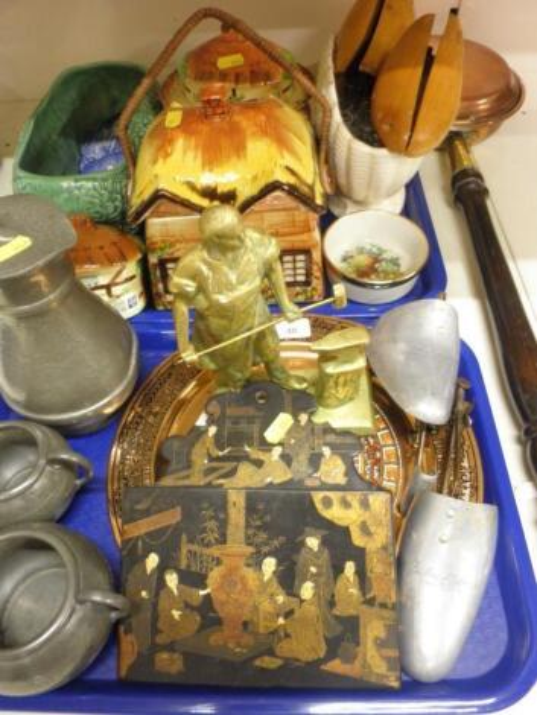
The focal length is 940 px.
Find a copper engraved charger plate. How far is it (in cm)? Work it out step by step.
Pixel: (197, 388)
Edge pixels: (123, 422), (476, 443)
Apparent size = √((476 - 123)² + (443 - 422)²) = 354 px
Real size ≈ 29.4 cm
Distance = focal length · real size / apparent size = 940 · 29.4 / 354 = 78.1 cm
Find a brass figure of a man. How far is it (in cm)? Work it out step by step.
Pixel: (231, 300)
Edge pixels: (216, 206), (242, 385)
Apparent size = √((242 - 216)² + (385 - 206)²) = 181 px
Real size ≈ 13.3 cm
Distance = focal length · real size / apparent size = 940 · 13.3 / 181 = 69.1 cm
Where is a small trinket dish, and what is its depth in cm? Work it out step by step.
Pixel: (374, 256)
Edge pixels: (323, 251), (426, 259)
Apparent size = √((426 - 323)² + (259 - 251)²) = 103 px
Real size ≈ 10.0 cm
Distance = focal length · real size / apparent size = 940 · 10.0 / 103 = 91.3 cm
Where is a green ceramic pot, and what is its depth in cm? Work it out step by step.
Pixel: (75, 128)
Edge pixels: (55, 201), (111, 63)
Apparent size = √((111 - 55)² + (201 - 63)²) = 149 px
Real size ≈ 14.8 cm
Distance = focal length · real size / apparent size = 940 · 14.8 / 149 = 93.4 cm
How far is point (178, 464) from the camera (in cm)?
73.6
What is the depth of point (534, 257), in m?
0.936
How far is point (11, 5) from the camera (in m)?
0.974
